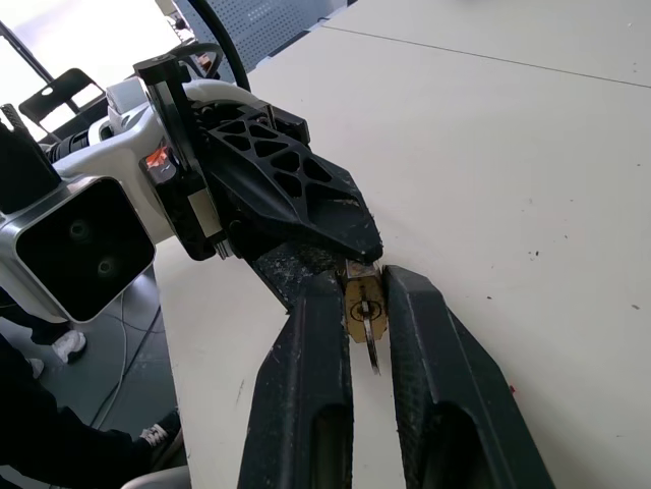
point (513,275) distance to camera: 0.21 m
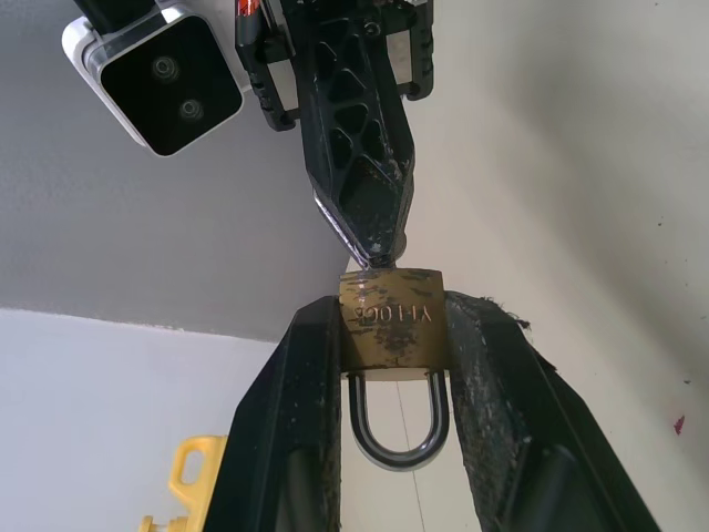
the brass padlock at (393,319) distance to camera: 0.09 m
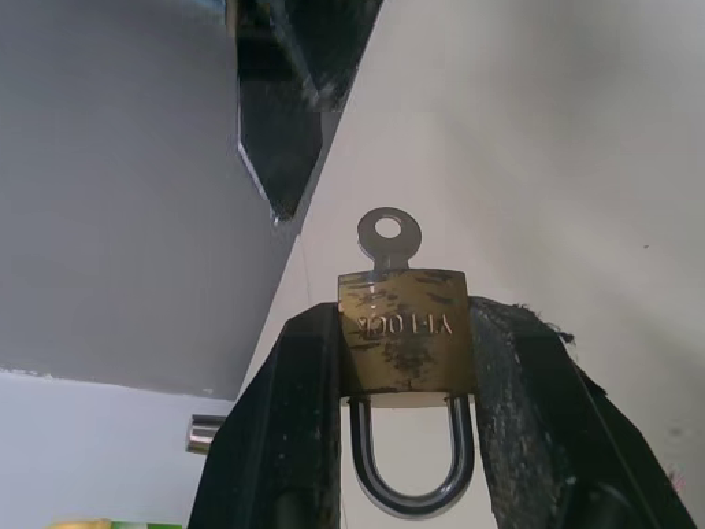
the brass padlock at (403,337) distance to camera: 0.09 m
